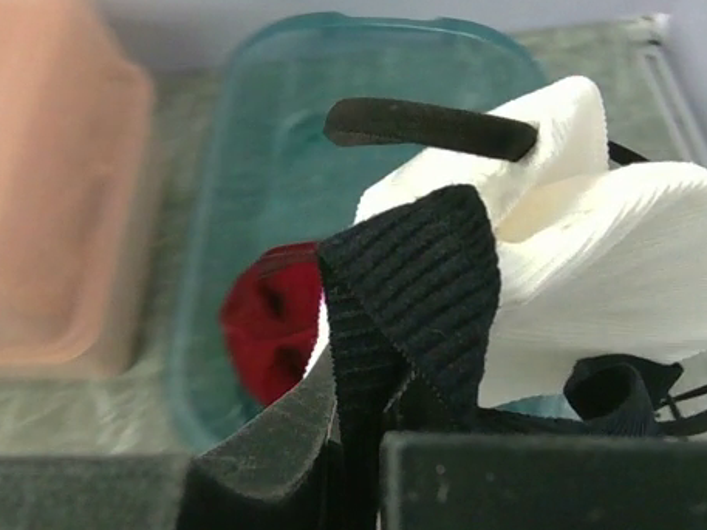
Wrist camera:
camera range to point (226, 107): 50.5 centimeters
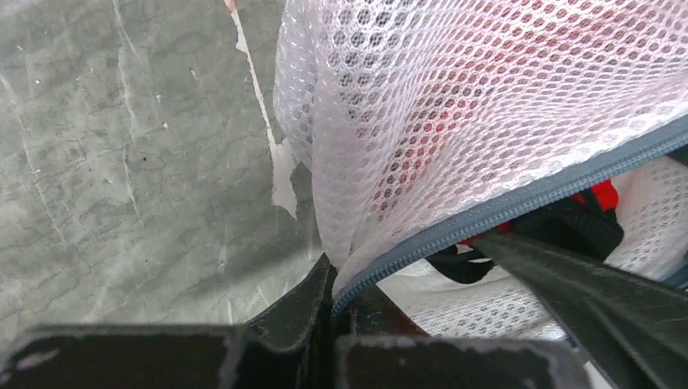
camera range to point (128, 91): 12.9 centimeters
